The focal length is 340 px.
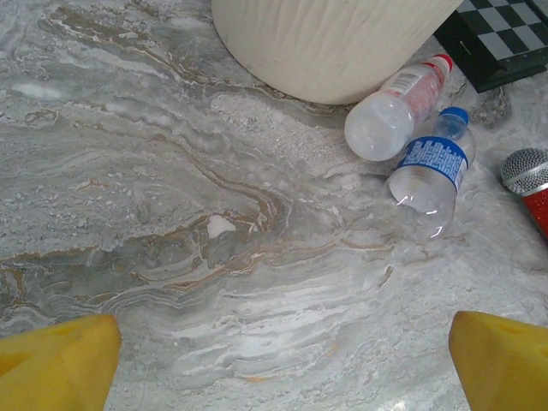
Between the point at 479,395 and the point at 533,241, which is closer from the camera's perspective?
the point at 479,395

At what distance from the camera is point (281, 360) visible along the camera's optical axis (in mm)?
238

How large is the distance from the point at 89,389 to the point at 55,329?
1.7 cm

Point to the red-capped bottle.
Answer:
[396, 110]

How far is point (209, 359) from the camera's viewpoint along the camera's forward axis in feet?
0.738

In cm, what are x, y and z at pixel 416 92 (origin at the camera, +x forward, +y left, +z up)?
(31.0, -12.9, 10.6)

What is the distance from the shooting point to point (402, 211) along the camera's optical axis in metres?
0.322

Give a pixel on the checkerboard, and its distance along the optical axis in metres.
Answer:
(505,38), 0.433 metres

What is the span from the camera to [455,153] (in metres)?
0.287

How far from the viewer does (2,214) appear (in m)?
0.223

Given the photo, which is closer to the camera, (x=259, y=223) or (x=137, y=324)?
(x=137, y=324)

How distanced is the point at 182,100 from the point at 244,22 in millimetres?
86

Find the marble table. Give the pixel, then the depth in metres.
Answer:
(172, 215), 0.256 metres

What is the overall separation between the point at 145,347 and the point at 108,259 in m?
0.064

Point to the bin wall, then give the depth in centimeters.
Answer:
(325, 44), 26.5 centimeters

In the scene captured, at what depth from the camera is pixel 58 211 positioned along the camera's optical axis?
234mm

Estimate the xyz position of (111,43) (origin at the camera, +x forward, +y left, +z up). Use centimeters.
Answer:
(30.2, 15.1, 14.8)

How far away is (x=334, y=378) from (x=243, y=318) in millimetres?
79

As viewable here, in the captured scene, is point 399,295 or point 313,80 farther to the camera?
point 313,80

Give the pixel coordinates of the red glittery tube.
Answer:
(527,180)

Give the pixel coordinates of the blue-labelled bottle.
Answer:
(430, 167)

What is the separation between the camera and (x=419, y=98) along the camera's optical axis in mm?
309

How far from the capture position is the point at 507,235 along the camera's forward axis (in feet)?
1.149
